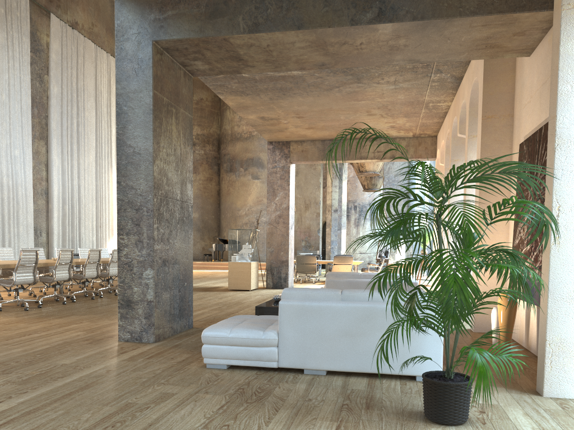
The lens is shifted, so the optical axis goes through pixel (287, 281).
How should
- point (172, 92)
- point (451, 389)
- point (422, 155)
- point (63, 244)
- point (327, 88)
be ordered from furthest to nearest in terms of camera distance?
point (63, 244) > point (422, 155) > point (327, 88) > point (172, 92) > point (451, 389)

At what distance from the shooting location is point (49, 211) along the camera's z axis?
16420 mm

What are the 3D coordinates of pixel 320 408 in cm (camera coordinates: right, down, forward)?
(23, 85, 329)

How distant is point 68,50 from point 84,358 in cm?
1601

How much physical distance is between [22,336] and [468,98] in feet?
22.7

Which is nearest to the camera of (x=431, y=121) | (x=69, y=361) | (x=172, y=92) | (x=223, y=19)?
(x=69, y=361)

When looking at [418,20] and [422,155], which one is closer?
[418,20]

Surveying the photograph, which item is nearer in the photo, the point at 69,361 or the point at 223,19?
the point at 69,361

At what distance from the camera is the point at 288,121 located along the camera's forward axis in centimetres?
1076

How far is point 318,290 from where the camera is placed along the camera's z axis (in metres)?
4.26

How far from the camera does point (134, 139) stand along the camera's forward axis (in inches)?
211

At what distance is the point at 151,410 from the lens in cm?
321

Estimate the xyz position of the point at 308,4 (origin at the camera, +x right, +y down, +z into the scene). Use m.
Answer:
(0.22, -2.76, 4.91)

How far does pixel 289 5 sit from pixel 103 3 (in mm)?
17982

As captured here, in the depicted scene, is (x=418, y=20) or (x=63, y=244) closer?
(x=418, y=20)

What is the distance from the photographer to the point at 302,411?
3.23 meters

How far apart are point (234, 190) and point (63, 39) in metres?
12.0

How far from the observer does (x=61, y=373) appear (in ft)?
13.5

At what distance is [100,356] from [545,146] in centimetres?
475

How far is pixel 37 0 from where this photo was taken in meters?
15.7

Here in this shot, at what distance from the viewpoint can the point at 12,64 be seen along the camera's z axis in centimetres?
1450

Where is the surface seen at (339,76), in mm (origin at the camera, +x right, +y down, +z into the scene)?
(853, -3309, 7937)

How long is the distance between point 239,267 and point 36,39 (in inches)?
417
